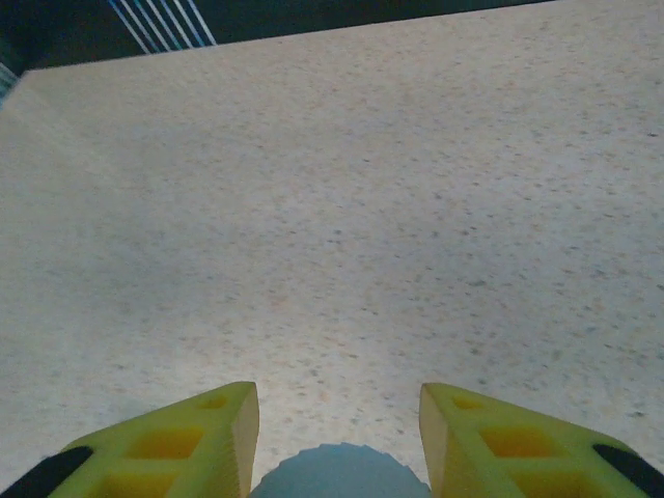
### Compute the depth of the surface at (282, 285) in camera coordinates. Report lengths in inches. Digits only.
11.9

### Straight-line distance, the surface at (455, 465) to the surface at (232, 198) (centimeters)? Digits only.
32.6

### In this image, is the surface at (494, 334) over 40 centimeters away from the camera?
no

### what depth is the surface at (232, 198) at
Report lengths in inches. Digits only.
14.3

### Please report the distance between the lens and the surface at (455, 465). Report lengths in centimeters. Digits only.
6.8

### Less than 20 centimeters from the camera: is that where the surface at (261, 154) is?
no

